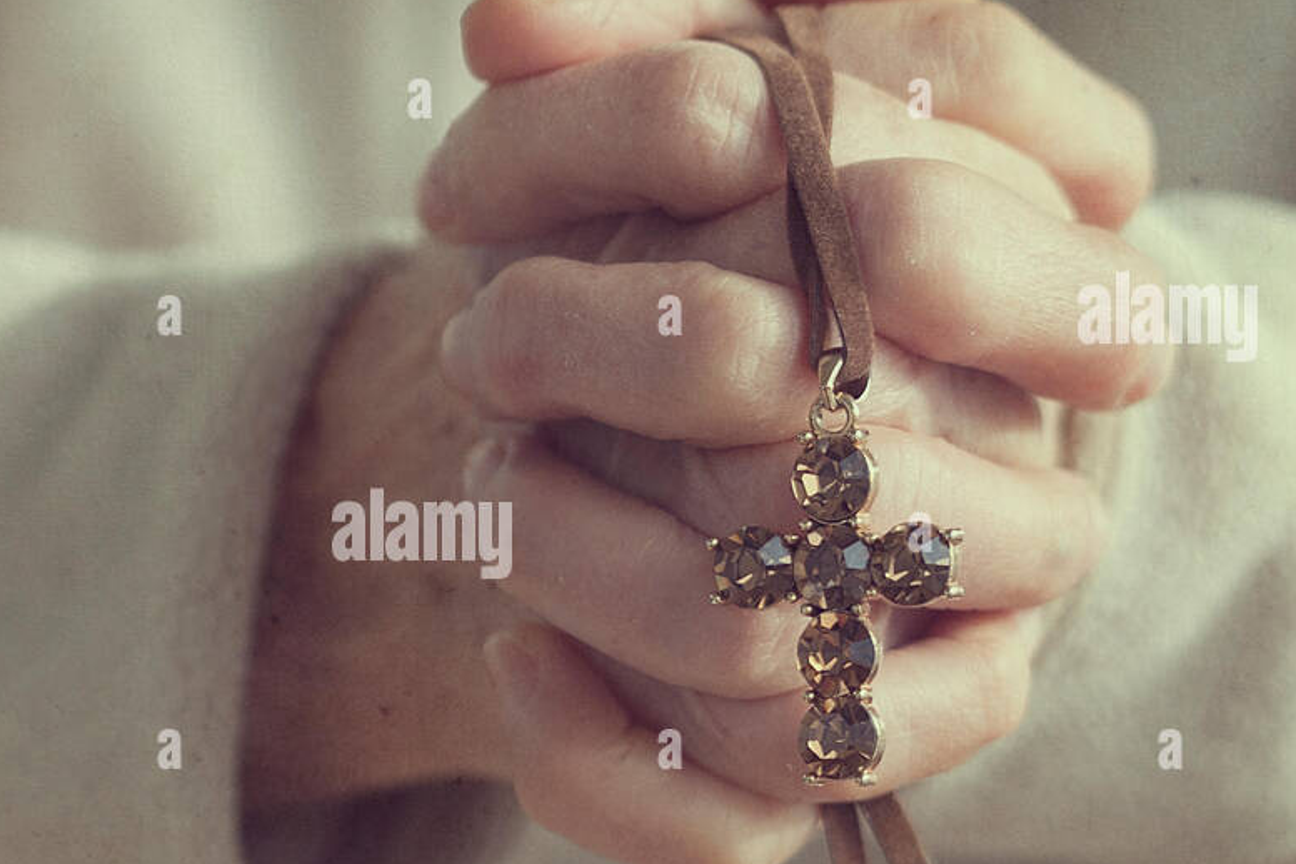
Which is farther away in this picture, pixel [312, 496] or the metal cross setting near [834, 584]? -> Pixel [312, 496].
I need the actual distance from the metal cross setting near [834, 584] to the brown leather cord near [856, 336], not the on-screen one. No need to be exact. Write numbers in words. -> One inch.
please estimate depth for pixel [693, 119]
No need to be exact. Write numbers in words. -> Nine inches.
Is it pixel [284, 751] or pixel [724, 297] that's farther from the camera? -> Pixel [284, 751].
